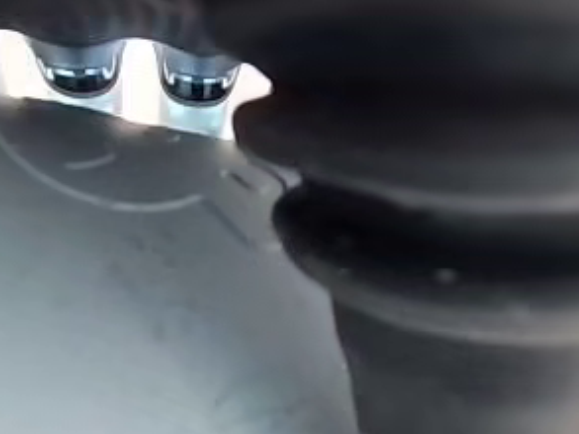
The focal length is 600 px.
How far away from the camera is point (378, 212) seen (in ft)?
0.21

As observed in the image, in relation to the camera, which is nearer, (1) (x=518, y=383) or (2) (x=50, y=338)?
(1) (x=518, y=383)

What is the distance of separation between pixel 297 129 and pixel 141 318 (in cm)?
4.1

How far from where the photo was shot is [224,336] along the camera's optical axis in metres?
0.09

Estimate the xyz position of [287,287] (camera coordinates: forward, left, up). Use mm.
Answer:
(94, 0, -11)

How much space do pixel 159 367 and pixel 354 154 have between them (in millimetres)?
45

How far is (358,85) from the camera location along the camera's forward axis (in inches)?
2.46

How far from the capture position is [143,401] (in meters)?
0.08

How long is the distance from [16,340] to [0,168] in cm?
3.0

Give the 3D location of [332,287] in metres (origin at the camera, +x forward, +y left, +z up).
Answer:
(0.065, -0.005, -0.008)

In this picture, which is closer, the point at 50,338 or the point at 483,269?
the point at 483,269

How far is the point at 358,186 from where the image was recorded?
6.2 cm

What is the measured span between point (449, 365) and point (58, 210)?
0.06 metres

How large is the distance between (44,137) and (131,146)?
15 millimetres

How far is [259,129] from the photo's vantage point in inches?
2.70

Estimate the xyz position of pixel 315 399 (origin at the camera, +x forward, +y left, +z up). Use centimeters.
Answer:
(8.7, -0.4, -2.7)

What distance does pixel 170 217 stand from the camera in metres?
0.10

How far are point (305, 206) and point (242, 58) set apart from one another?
0.74 inches

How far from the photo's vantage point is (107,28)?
0.297 feet

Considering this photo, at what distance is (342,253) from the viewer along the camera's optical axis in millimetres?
64
